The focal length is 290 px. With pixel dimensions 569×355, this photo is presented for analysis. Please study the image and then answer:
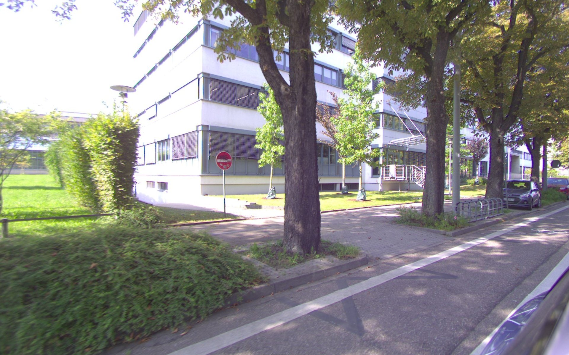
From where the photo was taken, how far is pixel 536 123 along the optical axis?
16.6 meters

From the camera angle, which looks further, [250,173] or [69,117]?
[250,173]

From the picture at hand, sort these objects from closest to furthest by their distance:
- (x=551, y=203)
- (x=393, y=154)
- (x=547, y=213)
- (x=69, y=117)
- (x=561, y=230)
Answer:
(x=561, y=230)
(x=69, y=117)
(x=547, y=213)
(x=551, y=203)
(x=393, y=154)

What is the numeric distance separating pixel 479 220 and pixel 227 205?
1064 centimetres

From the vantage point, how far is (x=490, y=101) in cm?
1259

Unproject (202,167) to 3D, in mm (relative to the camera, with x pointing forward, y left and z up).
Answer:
(17314, 4612, 346)

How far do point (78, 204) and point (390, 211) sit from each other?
12.5 metres

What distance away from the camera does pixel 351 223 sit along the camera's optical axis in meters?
9.10

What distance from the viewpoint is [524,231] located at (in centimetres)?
822

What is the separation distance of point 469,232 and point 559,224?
3703mm

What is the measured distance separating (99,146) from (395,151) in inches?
993

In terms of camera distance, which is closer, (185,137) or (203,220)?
(203,220)

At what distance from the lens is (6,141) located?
8.25 metres

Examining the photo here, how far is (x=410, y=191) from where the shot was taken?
80.3ft

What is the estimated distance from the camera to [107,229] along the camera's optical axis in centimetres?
715

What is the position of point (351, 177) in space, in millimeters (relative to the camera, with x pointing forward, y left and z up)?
(26018, -6284, -278)

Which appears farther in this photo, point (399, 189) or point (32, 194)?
point (399, 189)

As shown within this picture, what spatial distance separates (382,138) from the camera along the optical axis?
2602cm

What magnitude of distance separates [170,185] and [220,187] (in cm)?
526

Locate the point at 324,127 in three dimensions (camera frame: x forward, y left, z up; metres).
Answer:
(23.72, -3.52, 3.59)

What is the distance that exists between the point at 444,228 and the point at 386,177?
1814 centimetres

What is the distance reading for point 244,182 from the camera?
19.1m

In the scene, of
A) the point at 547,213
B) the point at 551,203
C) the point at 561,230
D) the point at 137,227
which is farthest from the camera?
the point at 551,203
